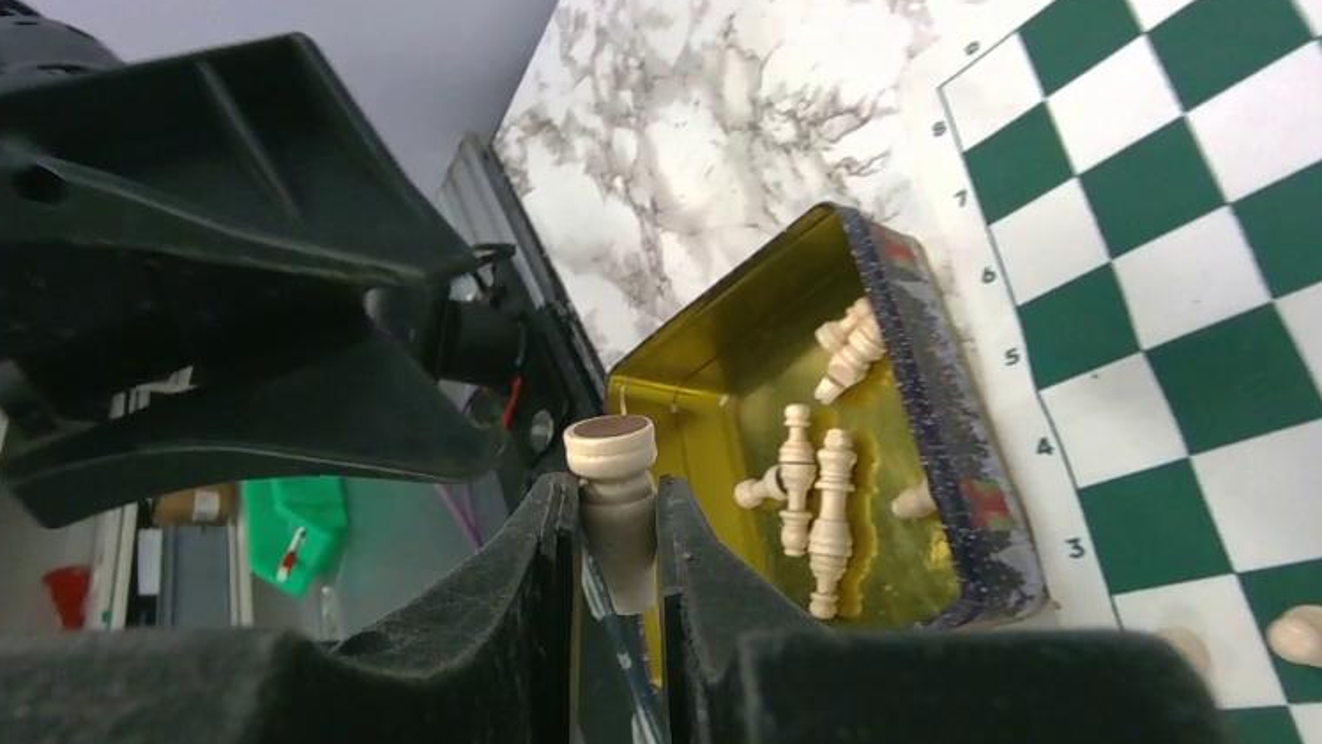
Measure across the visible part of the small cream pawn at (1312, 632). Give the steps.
True span ≈ 1.6 cm
Opposite edges: (1312, 605), (1312, 665)
Span in pixels = 665 − 605 = 60 px
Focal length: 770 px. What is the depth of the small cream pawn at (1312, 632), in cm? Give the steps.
Distance = focal length × true span ÷ span in pixels = 770 × 1.6 ÷ 60 = 20.5 cm
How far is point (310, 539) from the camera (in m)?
0.86
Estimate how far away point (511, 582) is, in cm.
8.9
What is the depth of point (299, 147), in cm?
17.2
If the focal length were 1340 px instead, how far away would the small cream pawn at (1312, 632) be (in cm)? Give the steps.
Distance = focal length × true span ÷ span in pixels = 1340 × 1.6 ÷ 60 = 35.7 cm
